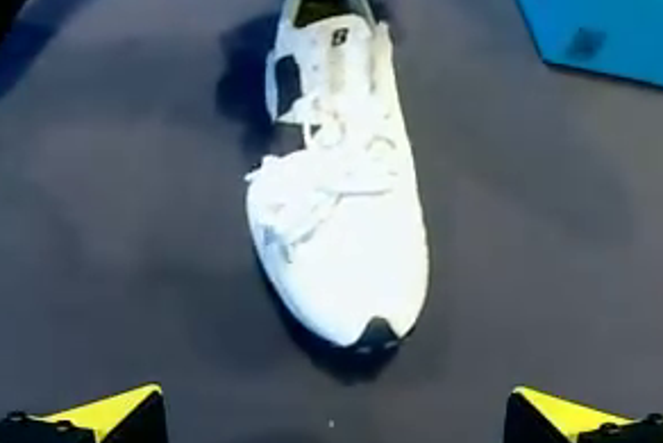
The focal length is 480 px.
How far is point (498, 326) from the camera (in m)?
0.34
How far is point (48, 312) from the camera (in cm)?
30.9
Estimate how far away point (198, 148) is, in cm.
38.9
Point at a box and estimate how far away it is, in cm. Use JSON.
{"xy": [602, 21], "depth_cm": 42.4}
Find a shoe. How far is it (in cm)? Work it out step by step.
Position in the image: (334, 210)
Opposite edges: (247, 190), (411, 162)
Size in the image = √((411 - 247)² + (190 - 162)²) = 166 px
True size ≈ 10.5 cm
Depth = focal length × true size / size in the image = 480 × 10.5 / 166 = 30.4 cm
